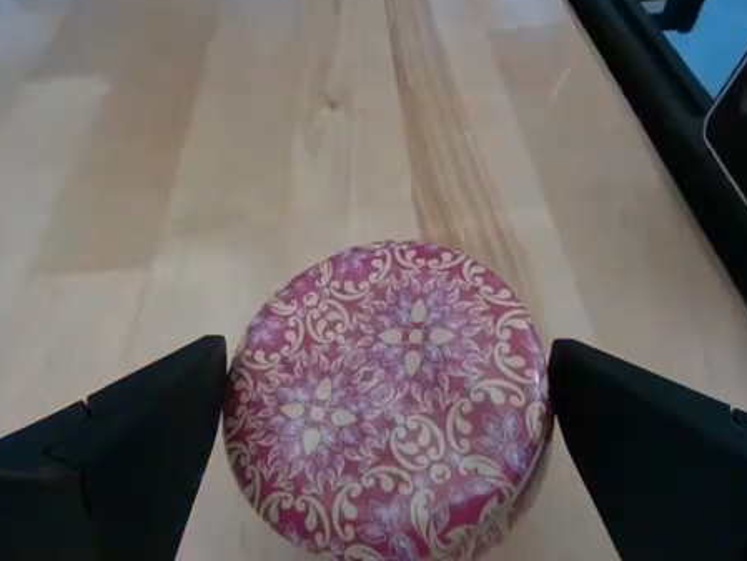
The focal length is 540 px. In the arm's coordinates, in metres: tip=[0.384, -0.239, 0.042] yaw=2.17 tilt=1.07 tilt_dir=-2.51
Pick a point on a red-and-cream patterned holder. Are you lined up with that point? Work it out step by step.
Red-and-cream patterned holder: at (385, 398)
Spot straight below the gripper: (385, 360)
Error right in the picture ≈ -0.001 m
Error up in the picture ≈ -0.012 m
Picture right, in the arm's axes = (cos(yaw), sin(yaw)) = (cos(2.17), sin(2.17)) = (-0.564, 0.826)
Picture up, in the arm's axes = (-sin(yaw), cos(yaw)) = (-0.826, -0.564)
Move = error right × picture right + error up × picture up = -0.001 × (-0.564, 0.826) + (-0.012) × (-0.826, -0.564) = (0.010, 0.006) m
New position = tip + move = (0.384, -0.239) + (0.010, 0.006) = (0.394, -0.233) m
Distance to move = √(0.010² + 0.006²) = 0.012 m
Lined up (within 0.02 m)? 0.012 < 0.02, so yes
